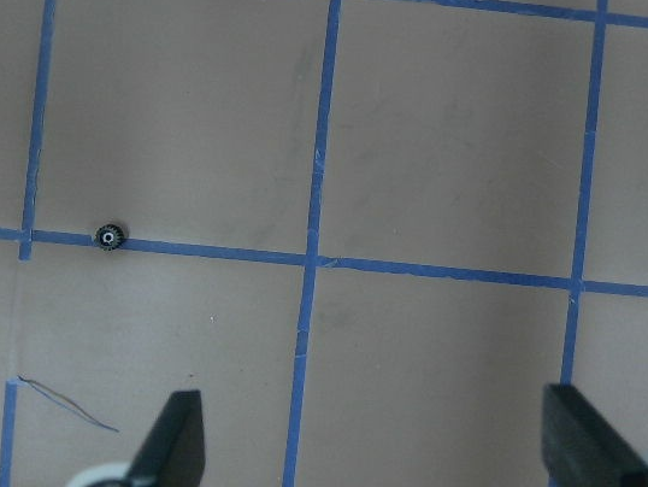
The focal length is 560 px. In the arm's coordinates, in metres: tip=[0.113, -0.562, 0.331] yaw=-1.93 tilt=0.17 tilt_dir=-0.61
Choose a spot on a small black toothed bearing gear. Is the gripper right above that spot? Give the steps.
Small black toothed bearing gear: at (110, 236)
Going straight down, the gripper lands at: (327, 284)
Gap right in the image ≈ -0.186 m
Gap up in the image ≈ 0.046 m
Image right, in the arm's axes = (cos(yaw), sin(yaw)) = (cos(-1.93), sin(-1.93)) = (-0.352, -0.936)
Image up, in the arm's axes = (-sin(yaw), cos(yaw)) = (0.936, -0.352)
Move = gap right × image right + gap up × image up = -0.186 × (-0.352, -0.936) + 0.046 × (0.936, -0.352) = (0.109, 0.158) m
New position = tip + move = (0.113, -0.562) + (0.109, 0.158) = (0.222, -0.404) m
Length of the move = √(0.109² + 0.158²) = 0.192 m
Lined up (within 0.02 m)? 0.192 ≥ 0.02, so no
